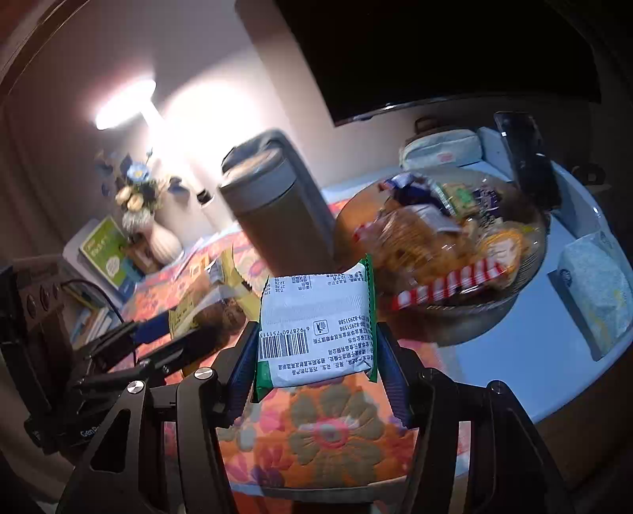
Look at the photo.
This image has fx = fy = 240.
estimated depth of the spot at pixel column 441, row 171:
323 mm.
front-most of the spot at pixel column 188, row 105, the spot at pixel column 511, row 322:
The spot at pixel column 511, row 322.
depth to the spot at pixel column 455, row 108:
415 mm.
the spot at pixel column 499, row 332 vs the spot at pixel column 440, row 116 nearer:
The spot at pixel column 499, row 332.
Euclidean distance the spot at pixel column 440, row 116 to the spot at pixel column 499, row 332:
494 mm.
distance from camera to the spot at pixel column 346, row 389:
216 mm.
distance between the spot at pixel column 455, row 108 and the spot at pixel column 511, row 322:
500 mm.
